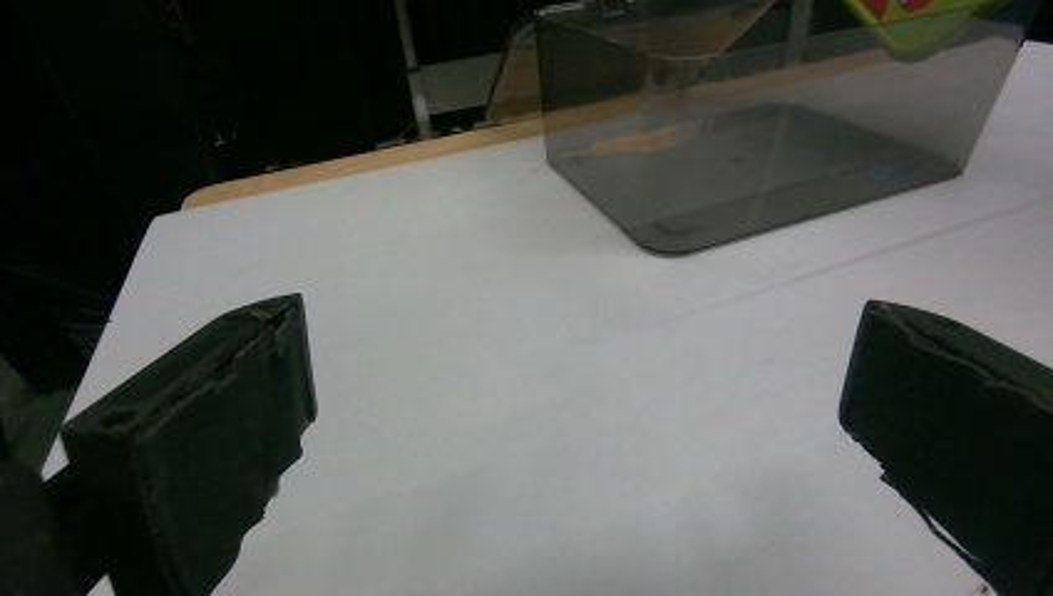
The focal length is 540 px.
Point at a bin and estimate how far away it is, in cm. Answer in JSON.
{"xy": [746, 137], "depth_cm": 25.1}
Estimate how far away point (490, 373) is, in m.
0.225
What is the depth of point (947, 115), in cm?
29.2
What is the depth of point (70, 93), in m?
0.989
